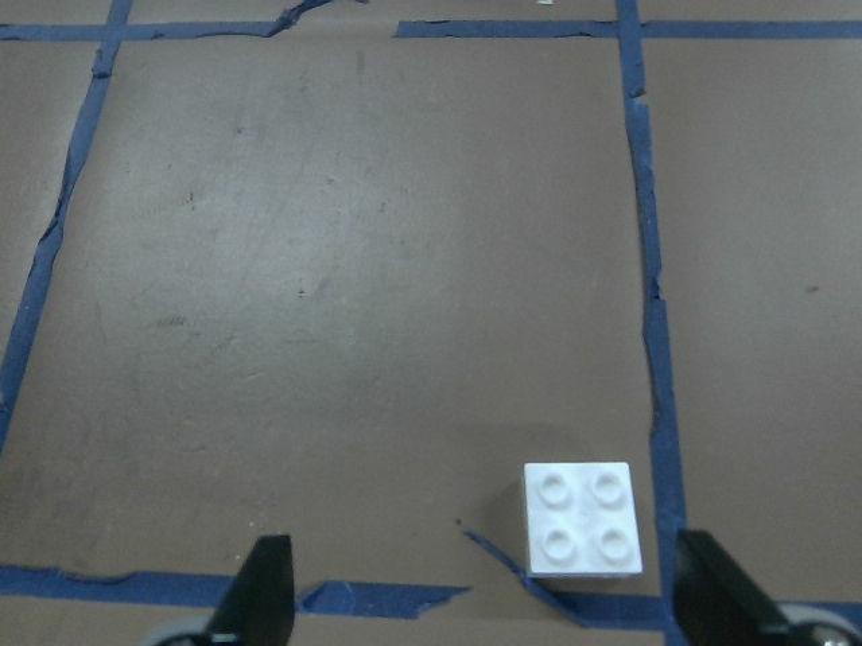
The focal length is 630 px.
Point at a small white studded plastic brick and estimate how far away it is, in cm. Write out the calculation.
Location: (582, 524)
Edge pixels: (579, 463), (586, 575)
Apparent span = √((586 - 579)² + (575 - 463)²) = 112 px
Real span ≈ 3.1 cm
Distance = focal length · real span / apparent span = 630 · 3.1 / 112 = 17.4 cm
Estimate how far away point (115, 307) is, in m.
0.243
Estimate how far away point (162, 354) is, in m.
0.235
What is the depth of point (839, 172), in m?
0.248
